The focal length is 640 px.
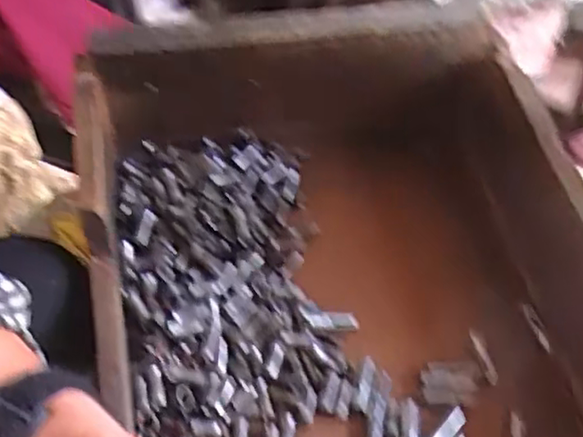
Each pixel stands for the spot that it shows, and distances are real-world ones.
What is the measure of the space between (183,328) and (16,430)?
13.4 centimetres

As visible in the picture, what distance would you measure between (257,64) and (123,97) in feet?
0.348

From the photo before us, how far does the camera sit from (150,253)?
44.9cm

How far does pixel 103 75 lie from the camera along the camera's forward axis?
487mm

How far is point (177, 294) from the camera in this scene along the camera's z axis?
0.425 metres

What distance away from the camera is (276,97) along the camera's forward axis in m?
0.518

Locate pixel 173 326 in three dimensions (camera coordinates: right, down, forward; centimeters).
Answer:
(-7.7, 7.2, 40.6)

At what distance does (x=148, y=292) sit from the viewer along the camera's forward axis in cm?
42.5

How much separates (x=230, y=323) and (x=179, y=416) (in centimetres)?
7.2

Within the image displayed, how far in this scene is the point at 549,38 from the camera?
1042 mm

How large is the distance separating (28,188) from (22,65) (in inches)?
6.84

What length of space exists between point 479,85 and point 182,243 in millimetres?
267

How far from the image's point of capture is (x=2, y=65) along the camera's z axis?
32.73 inches

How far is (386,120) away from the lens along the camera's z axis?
0.545m

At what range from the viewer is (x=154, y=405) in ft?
1.268

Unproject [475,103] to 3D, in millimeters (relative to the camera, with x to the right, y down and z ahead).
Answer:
(148, -87, 537)

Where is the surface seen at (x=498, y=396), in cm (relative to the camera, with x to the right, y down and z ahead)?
(14.3, 12.5, 42.7)
